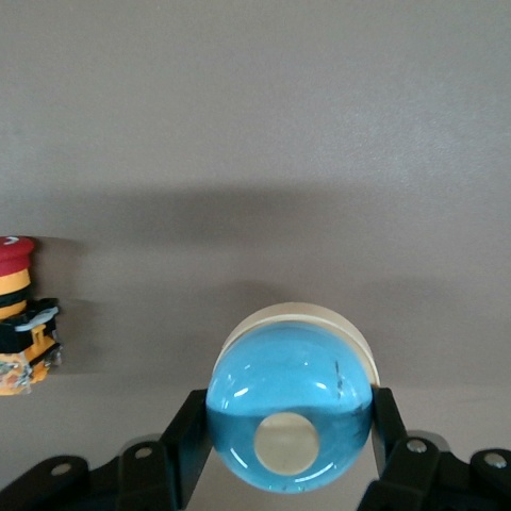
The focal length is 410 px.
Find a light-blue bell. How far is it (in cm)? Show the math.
Pixel: (295, 377)
Edge pixels: (210, 381), (370, 413)
Size in the image = sqrt((370 - 210)^2 + (413 - 381)^2) = 163 px
True size ≈ 5.4 cm
Distance = focal length * true size / size in the image = 410 * 5.4 / 163 = 13.6 cm
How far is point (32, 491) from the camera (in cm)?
9.6
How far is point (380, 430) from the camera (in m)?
0.128
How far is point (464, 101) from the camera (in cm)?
20.8
